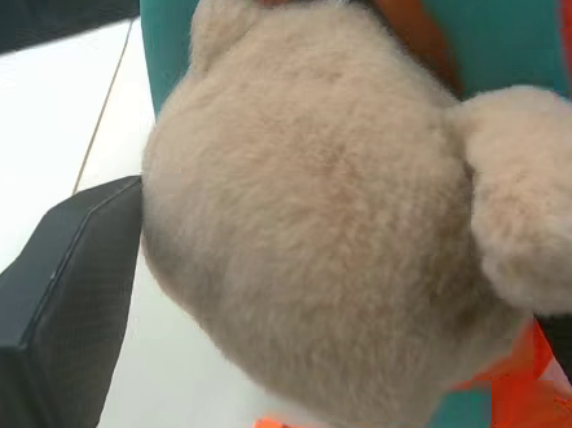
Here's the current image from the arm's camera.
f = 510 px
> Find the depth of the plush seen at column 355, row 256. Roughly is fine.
7 cm.
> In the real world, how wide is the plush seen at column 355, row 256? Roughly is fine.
7 cm.
